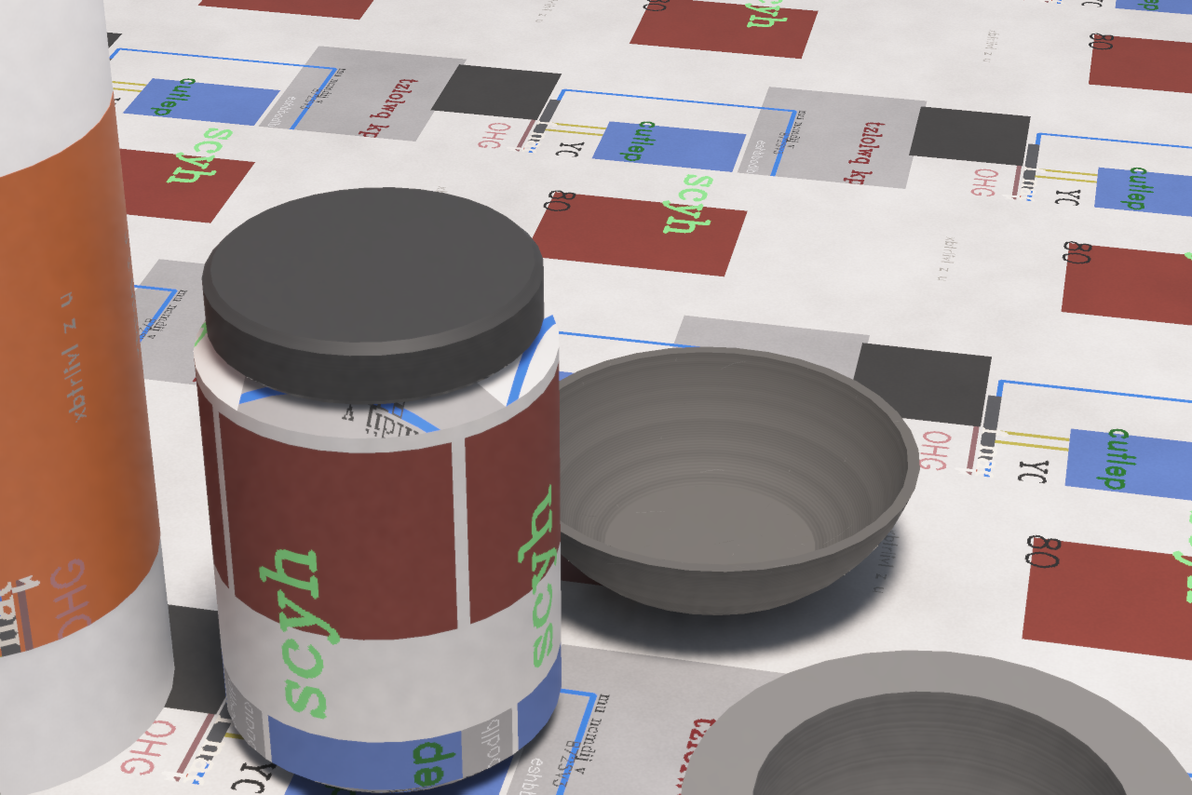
Say how far the surface at (713, 612) is from the jar at (383, 485). Give it in centimetres. Round it. Answer in JSON.
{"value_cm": 12}
Could you estimate how far the bowl at (725, 477) is from the camera? Give it in centimetres. Round it. Answer in JSON.
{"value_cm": 69}
between the surface at (647, 369) and the jar at (383, 485) which is further from camera
Answer in JSON.
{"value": "surface at (647, 369)"}
Is it the case that the surface at (1122, 104) lies farther from the camera than the surface at (555, 306)? Answer in JSON.
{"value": true}
Is the surface at (713, 612) at a shallower depth than the surface at (1180, 372)? Answer in JSON.
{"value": true}
What's the range from the camera to the surface at (1080, 738)? Give it in centimetres. Round it. Answer in JSON.
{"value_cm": 53}
What's the camera depth reading for the surface at (548, 327)? Give it in centimetres. Round it. Answer in JSON.
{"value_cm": 57}
So how far is the surface at (647, 369) from the bowl at (725, 477)? Give it in centimetres. Round it. Answer in JSON.
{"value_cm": 4}
